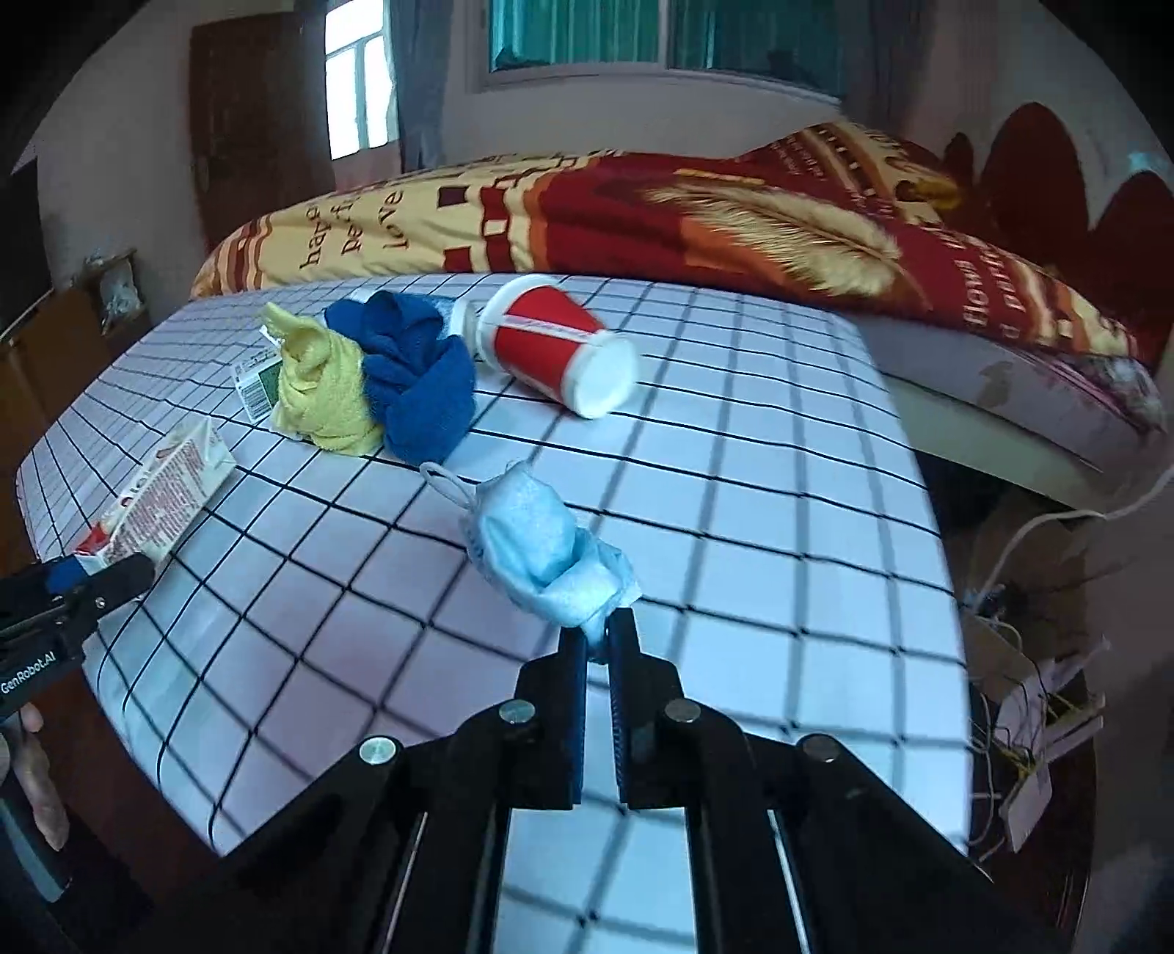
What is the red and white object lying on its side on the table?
It is a paper cup.
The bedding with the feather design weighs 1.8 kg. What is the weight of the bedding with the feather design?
1.8 kg
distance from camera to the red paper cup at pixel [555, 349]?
221 millimetres
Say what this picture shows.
A gripper holds a crumpled light-blue item above a grid-patterned table with cloths, a cup and a carton, beside a bed in a bedroom.
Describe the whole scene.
A black gripper reaches over a table with a white, black-gridded cover, holding a crumpled light-blue item with a thin loop. Yellow and blue cloths, a tipped-over cup and a small carton are also on the table, with another gripper at the left. Behind them is a bed with a patterned red and yellow cover, along with a door and windows.
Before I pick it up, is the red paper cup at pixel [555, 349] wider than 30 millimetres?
Yes
